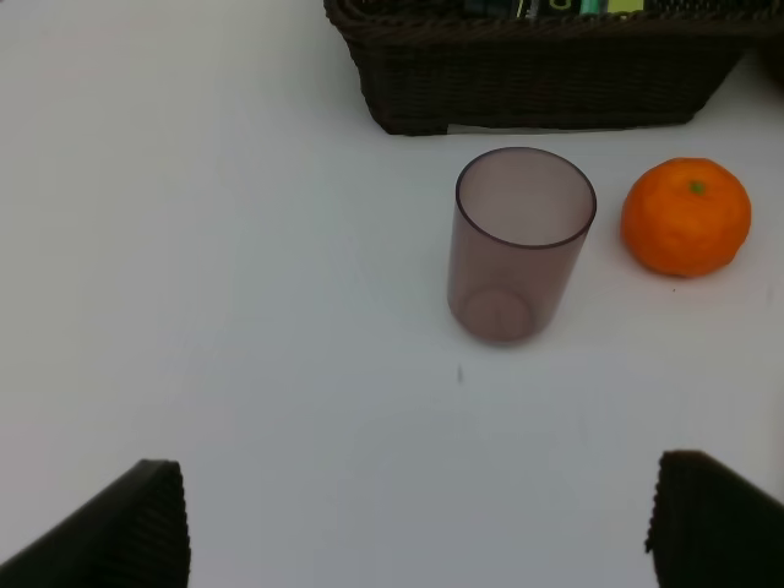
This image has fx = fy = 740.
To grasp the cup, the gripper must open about 0.064 metres.
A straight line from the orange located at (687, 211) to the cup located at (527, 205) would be 0.106 metres long.
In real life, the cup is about 0.109 metres long.
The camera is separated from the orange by 0.432 metres.
